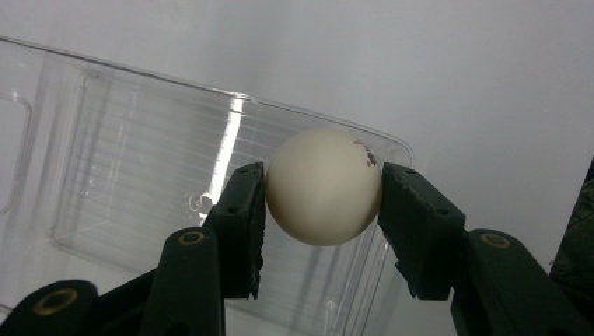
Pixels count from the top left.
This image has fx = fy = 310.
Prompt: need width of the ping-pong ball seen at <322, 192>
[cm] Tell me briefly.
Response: The width across the ping-pong ball seen at <322, 192> works out to 3.4 centimeters.

